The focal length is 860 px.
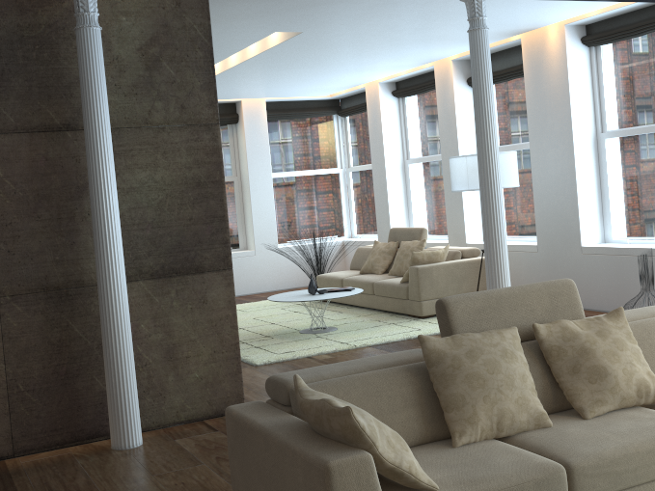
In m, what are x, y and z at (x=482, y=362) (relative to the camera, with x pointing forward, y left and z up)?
(3.67, -0.66, -0.49)

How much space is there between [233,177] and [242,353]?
5723 mm

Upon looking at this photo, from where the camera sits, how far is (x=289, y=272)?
13519 millimetres

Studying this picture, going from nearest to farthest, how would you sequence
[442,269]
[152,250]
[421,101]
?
[152,250], [442,269], [421,101]

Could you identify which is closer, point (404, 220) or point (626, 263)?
point (626, 263)

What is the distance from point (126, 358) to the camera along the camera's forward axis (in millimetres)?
5280

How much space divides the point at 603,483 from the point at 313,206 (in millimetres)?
10894

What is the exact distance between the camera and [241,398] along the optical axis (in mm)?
5951

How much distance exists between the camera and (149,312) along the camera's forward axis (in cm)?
565

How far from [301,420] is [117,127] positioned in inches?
114

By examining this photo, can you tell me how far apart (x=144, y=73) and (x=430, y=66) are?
626 cm

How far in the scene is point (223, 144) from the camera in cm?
1337

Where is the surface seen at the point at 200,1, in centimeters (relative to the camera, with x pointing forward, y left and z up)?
(576, 87, 166)

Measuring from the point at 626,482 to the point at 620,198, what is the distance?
605cm

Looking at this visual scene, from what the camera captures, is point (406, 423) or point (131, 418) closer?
point (406, 423)

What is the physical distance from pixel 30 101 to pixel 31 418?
6.49 ft

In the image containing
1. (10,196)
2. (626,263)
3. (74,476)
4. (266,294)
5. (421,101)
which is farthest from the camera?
(266,294)

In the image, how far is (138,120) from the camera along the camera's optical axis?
18.3 ft

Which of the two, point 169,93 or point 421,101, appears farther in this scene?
point 421,101

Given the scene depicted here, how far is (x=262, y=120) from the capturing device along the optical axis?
43.5 ft

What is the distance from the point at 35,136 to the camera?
5.30 metres

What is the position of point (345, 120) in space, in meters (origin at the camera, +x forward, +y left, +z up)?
(14.18, -0.30, 2.09)

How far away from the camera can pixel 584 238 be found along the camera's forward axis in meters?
9.09
